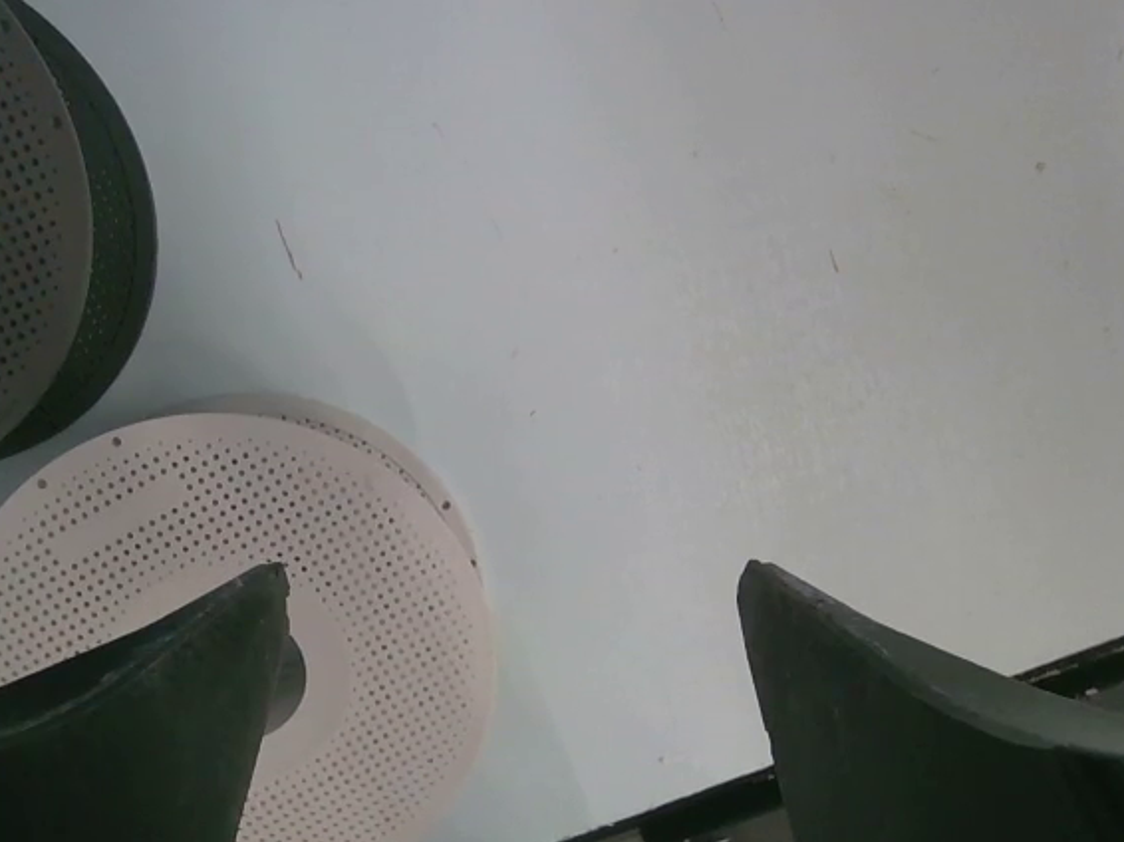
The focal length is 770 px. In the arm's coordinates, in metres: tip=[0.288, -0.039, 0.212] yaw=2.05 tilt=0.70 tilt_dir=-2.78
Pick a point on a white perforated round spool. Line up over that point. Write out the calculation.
White perforated round spool: at (149, 515)
Spot straight below the gripper: (471, 432)
Error right in the image ≈ -0.117 m
Error up in the image ≈ -0.018 m
Image right, in the arm's axes = (cos(yaw), sin(yaw)) = (cos(2.05), sin(2.05)) = (-0.461, 0.887)
Image up, in the arm's axes = (-sin(yaw), cos(yaw)) = (-0.887, -0.461)
Move = error right · image right + error up · image up = -0.117 · (-0.461, 0.887) + (-0.018) · (-0.887, -0.461) = (0.070, -0.095) m
Goal = tip + move = (0.288, -0.039) + (0.070, -0.095) = (0.358, -0.134) m
Distance to move = √(0.070² + (-0.095)²) = 0.118 m
Lined up to begin with (within 0.02 m)? 0.118 ≥ 0.02, so no
